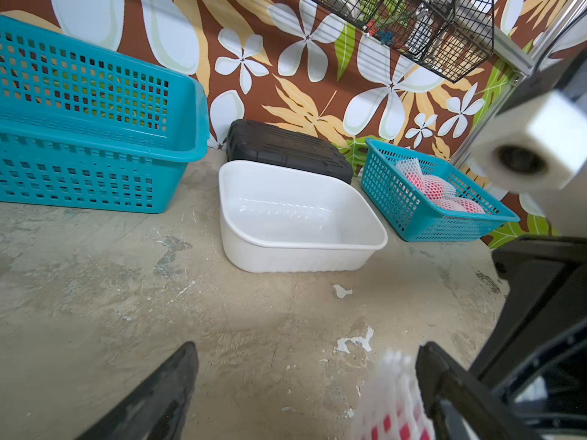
Of the spot at (x=483, y=61) and the spot at (x=171, y=336), the lower depth value goes to the spot at (x=171, y=336).
From the camera's viewpoint, the closer of the spot at (x=465, y=189) and the spot at (x=471, y=45) is the spot at (x=471, y=45).
The estimated distance from the spot at (x=471, y=45) to the spot at (x=382, y=111) is 23.8 centimeters.
From where the picture was taken, the spot at (x=382, y=111) is about 59.9 centimeters away.
From the viewpoint of this photo, the spot at (x=476, y=24) is 50.4 centimeters away.
The camera's distance to the spot at (x=168, y=91) comes out to 42.7 centimeters.
